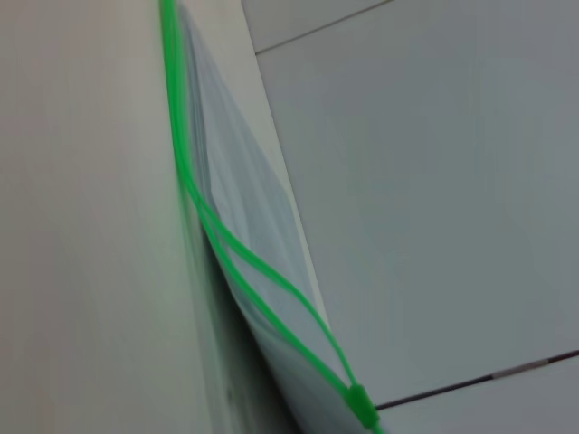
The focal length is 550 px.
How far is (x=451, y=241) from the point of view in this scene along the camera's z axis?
0.47m

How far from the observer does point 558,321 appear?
0.42m

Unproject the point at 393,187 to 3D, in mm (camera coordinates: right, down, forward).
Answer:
(88, -28, 497)

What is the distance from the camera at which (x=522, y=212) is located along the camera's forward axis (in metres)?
0.46

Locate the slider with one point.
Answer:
[361,403]

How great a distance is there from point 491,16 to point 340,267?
0.990 ft

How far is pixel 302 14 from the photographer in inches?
23.08

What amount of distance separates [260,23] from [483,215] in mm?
311

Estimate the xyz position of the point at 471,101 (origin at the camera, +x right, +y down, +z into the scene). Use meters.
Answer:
(0.167, -0.111, 0.523)

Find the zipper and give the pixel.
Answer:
(185, 173)

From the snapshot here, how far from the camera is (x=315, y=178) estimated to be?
0.52 meters

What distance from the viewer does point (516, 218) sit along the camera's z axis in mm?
459

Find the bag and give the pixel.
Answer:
(258, 245)

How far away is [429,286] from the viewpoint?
18.01 inches

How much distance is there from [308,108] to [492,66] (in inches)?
7.15

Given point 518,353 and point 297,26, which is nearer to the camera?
point 518,353

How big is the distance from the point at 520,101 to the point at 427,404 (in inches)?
11.31

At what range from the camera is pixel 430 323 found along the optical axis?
44.7cm
